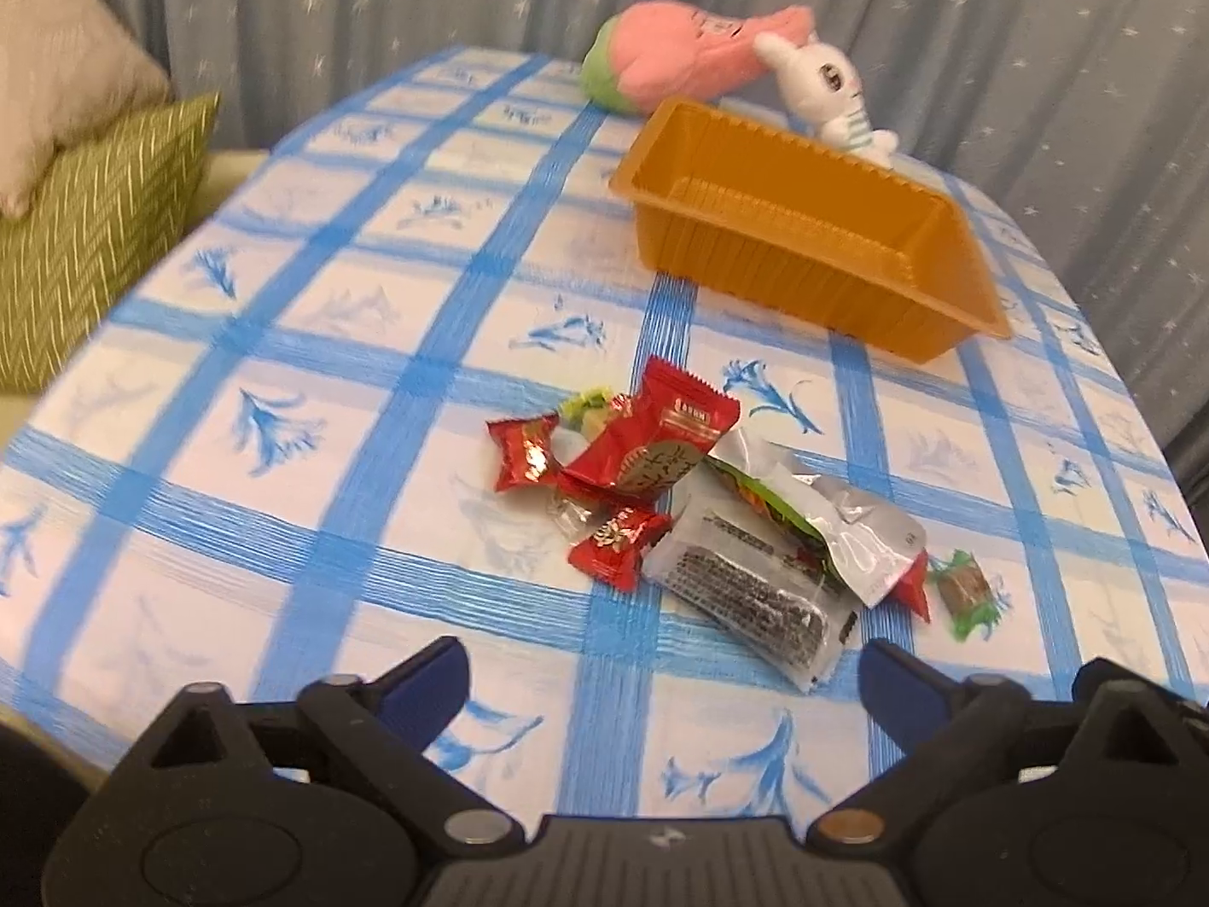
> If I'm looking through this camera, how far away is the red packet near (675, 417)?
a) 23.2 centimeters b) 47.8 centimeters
a
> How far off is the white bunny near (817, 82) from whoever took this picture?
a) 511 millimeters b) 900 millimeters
a
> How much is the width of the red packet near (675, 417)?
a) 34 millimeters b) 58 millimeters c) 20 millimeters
a
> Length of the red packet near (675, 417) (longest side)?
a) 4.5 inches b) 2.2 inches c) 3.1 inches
b
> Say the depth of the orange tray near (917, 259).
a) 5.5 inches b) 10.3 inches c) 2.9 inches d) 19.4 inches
d
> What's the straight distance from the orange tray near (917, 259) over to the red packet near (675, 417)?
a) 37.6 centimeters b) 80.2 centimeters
a
